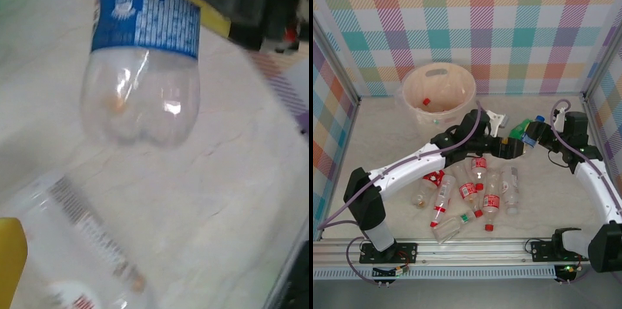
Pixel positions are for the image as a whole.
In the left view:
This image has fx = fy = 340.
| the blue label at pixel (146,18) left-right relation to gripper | Left |
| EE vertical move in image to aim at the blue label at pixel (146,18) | Up |
